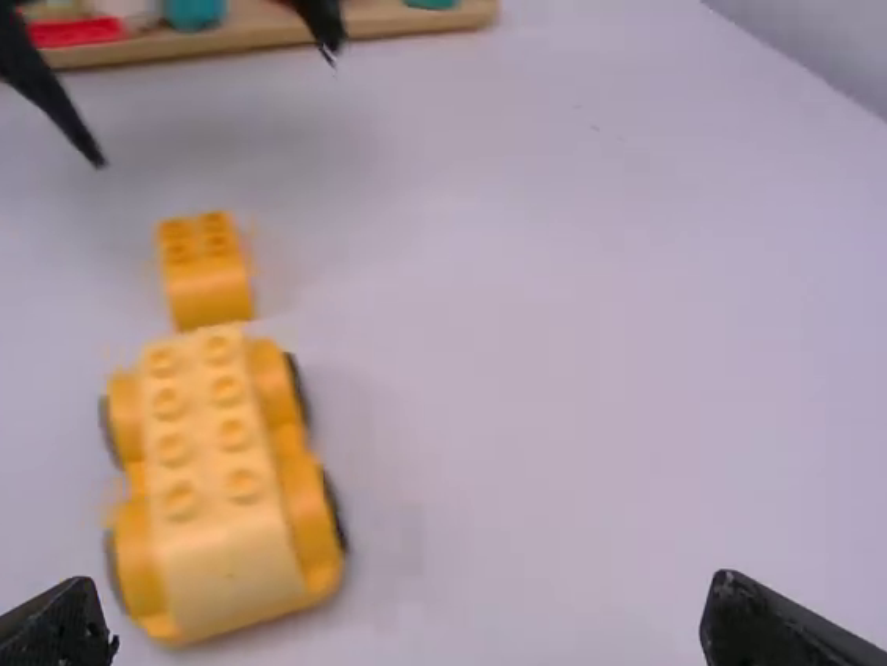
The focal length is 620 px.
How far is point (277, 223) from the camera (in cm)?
29.0
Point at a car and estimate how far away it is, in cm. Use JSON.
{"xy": [219, 486], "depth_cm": 15.8}
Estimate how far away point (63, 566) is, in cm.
18.4
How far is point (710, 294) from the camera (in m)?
0.265
